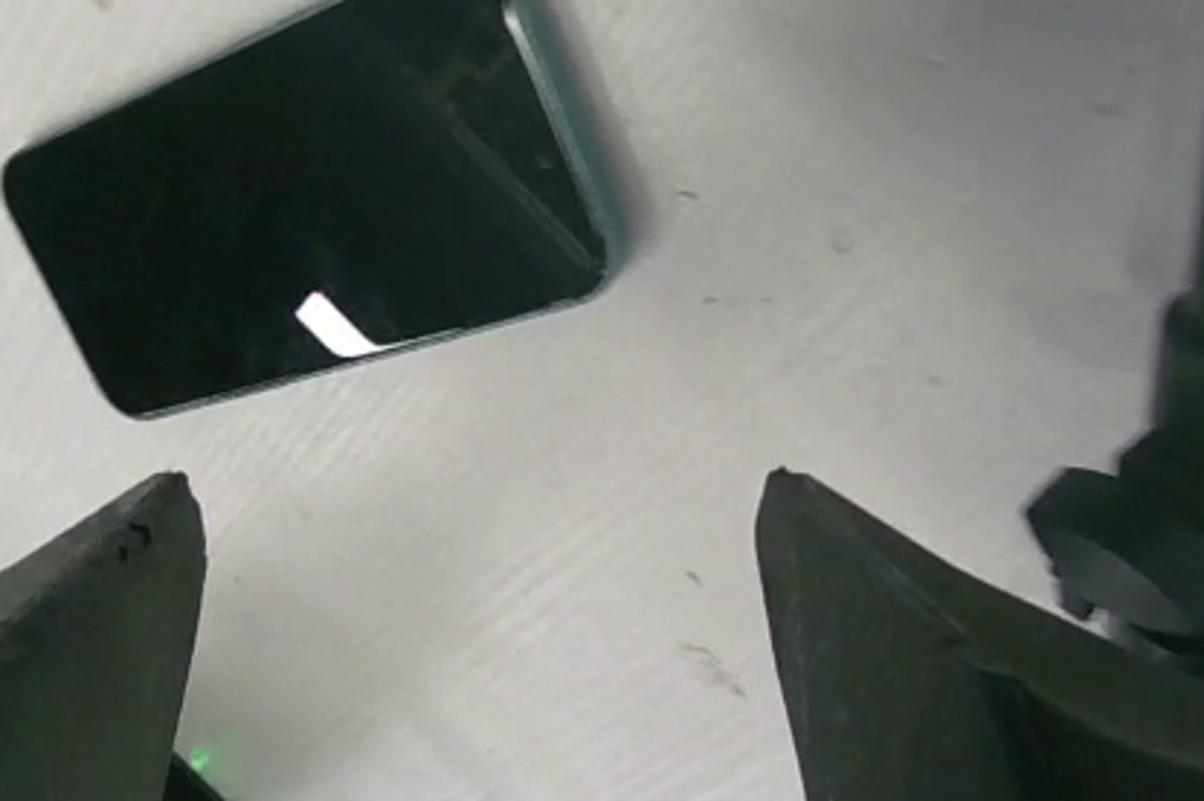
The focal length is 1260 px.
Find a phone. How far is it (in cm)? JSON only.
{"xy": [326, 207], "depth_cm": 26.3}
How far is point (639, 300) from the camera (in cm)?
25.0
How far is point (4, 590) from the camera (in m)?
0.10
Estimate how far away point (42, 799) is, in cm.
9.4
